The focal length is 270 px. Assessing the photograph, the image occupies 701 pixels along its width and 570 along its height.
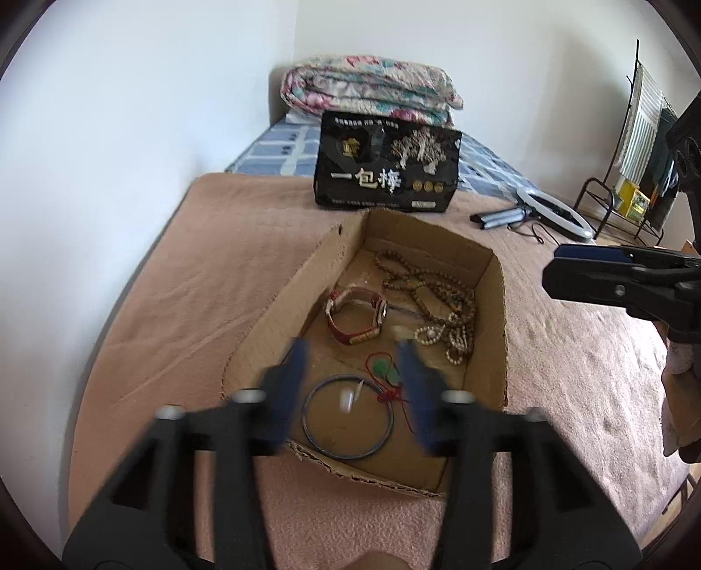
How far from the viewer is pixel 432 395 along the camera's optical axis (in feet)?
0.243

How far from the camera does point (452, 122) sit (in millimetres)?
951

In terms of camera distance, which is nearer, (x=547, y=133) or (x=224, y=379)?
(x=224, y=379)

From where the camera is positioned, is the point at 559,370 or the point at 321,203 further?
the point at 321,203

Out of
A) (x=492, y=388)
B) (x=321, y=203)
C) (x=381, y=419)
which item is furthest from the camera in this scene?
(x=321, y=203)

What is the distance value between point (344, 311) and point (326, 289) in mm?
28

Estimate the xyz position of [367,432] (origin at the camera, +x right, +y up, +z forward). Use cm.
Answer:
(1.2, -11.5, 17.7)

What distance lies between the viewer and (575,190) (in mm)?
1597

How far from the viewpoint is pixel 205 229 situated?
34.1 centimetres

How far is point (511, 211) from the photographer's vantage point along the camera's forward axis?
0.466m

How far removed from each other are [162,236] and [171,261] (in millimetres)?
76

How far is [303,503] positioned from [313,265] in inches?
7.61

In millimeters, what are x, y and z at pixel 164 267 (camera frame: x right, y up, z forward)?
(-234, 12, 278)

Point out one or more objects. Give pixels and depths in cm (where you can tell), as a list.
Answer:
- metal drying rack (610, 165)
- cardboard box (281, 316): 19.8 cm
- ring light (554, 213)
- bangle (348, 417)
- folded floral quilt (373, 94): 87.4 cm

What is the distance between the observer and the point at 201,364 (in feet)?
0.660

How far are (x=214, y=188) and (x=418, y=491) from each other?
1.609 feet

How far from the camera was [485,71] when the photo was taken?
43.21 inches

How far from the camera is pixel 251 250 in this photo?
320mm
